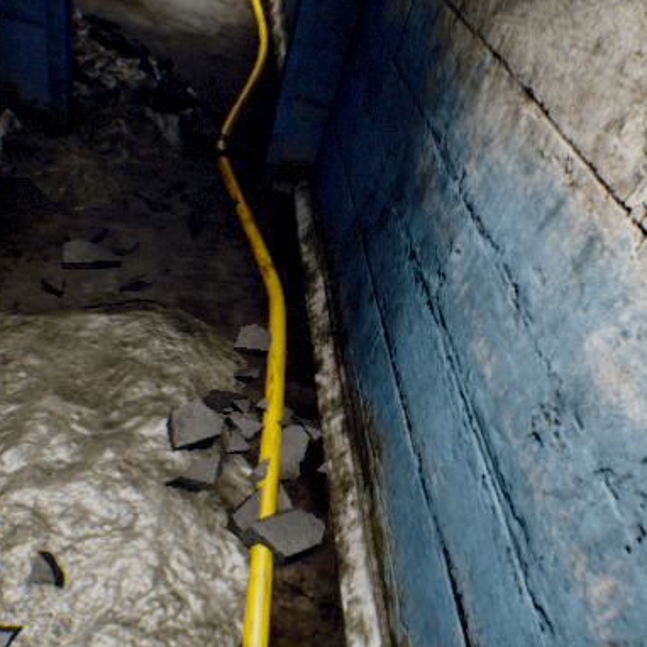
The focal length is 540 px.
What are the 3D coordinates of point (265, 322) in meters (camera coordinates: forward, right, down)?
(2.82, -0.27, 0.00)

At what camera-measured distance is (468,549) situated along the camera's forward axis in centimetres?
131

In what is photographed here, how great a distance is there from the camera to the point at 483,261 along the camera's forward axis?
1419mm

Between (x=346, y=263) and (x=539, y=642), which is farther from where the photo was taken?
(x=346, y=263)

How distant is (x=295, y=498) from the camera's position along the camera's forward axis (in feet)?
7.04

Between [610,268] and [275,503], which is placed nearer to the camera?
[610,268]

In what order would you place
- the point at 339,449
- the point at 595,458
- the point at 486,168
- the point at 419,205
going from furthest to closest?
the point at 339,449
the point at 419,205
the point at 486,168
the point at 595,458

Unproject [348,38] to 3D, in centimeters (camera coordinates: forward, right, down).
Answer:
(313, 16, -162)

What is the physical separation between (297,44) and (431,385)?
2335mm

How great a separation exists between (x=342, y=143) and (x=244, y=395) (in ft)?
4.95

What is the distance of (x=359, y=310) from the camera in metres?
2.37

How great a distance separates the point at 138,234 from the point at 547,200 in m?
2.37

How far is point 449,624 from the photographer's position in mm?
1353

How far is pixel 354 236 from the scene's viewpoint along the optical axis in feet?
8.48

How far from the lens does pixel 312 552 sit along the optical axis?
6.56 ft

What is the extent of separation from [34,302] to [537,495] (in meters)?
2.25

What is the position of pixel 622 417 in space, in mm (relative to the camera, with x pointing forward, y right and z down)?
(888, 533, 167)

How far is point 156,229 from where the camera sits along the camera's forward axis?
3.12 meters

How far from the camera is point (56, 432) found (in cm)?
201

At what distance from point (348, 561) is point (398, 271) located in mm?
1065

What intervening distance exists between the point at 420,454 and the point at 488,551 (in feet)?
1.44

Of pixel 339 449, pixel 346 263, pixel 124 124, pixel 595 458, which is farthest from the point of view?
pixel 124 124
